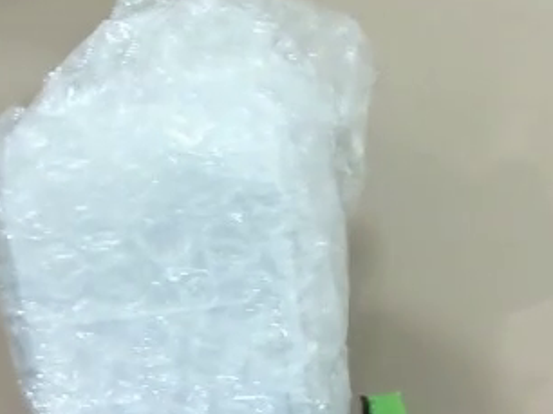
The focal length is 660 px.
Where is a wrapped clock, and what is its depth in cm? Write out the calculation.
Pixel: (183, 297)
Edge pixels: (2, 313), (347, 315)
Apparent size = √((347 − 2)² + (315 − 313)²) = 345 px
True size ≈ 5.6 cm
Depth = focal length × true size ÷ apparent size = 660 × 5.6 ÷ 345 = 10.7 cm
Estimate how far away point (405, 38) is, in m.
0.164
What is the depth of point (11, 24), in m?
0.164
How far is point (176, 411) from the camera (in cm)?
10.5
